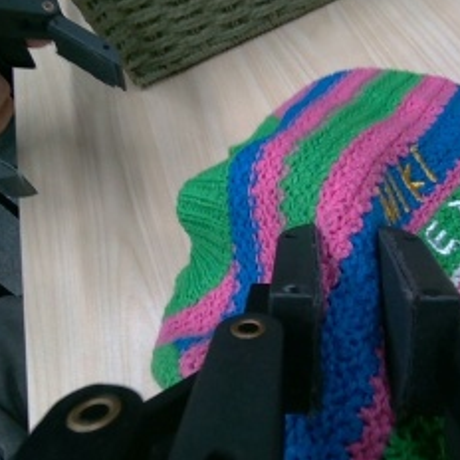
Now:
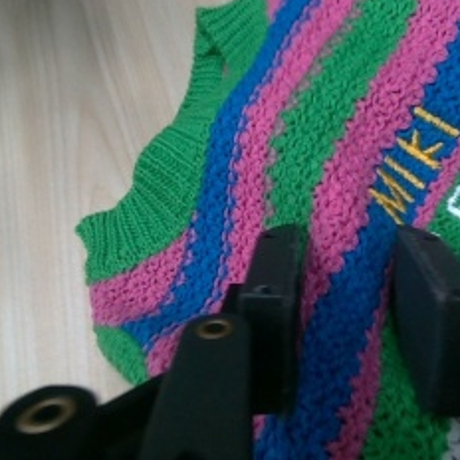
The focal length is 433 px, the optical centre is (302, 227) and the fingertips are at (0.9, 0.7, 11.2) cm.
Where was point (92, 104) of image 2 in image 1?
[128, 235]
